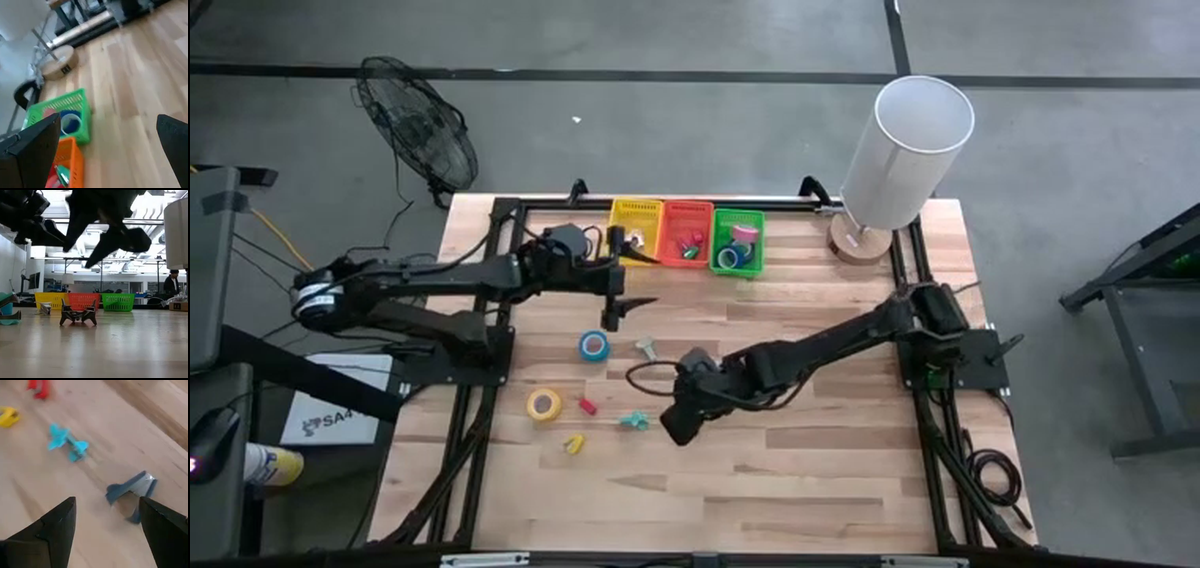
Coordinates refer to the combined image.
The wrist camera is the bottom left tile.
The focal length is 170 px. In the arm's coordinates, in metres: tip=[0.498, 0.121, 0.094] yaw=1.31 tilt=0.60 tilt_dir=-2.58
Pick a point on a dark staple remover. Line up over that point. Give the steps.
Dark staple remover: at (141, 486)
Where the gripper would land: (138, 494)
Offset right in the image ≈ 0.003 m
Offset up in the image ≈ 0.008 m
Image right, in the arm's axes = (cos(yaw), sin(yaw)) = (cos(1.31), sin(1.31)) = (0.258, 0.966)
Image up, in the arm's axes = (-sin(yaw), cos(yaw)) = (-0.966, 0.258)
Move = offset right × image right + offset up × image up = 0.003 × (0.258, 0.966) + 0.008 × (-0.966, 0.258) = (-0.007, 0.005) m
Goal = tip + move = (0.498, 0.121) + (-0.007, 0.005) = (0.491, 0.126) m
Length of the move = √((-0.007)² + 0.005²) = 0.009 m
Lined up before the move (within 0.02 m)? 0.009 < 0.02, so yes
